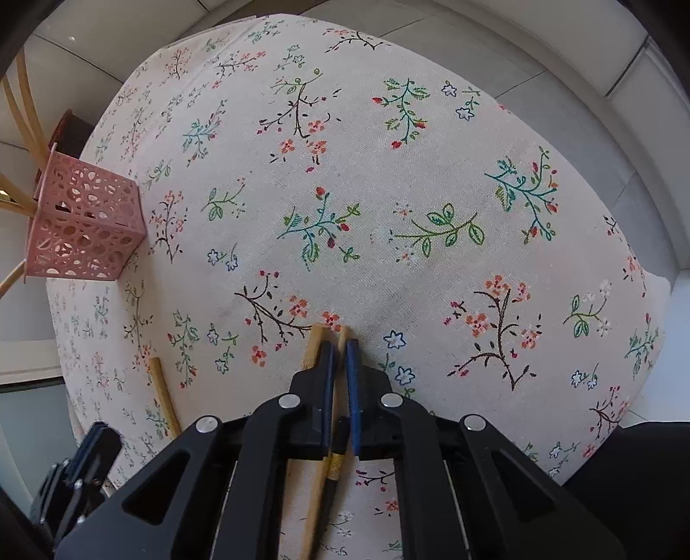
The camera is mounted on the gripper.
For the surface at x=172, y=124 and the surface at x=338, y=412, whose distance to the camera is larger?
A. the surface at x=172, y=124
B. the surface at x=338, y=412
A.
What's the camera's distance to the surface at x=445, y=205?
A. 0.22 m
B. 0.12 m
B.
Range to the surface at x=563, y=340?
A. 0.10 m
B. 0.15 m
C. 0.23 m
A.
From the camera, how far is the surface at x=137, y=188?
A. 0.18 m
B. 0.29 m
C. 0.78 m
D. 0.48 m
A.
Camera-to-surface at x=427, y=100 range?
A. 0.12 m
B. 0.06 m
A.
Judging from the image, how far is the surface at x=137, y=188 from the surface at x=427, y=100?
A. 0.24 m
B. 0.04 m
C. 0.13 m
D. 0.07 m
A.
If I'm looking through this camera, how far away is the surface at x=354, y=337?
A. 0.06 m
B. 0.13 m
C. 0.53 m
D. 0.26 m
B.
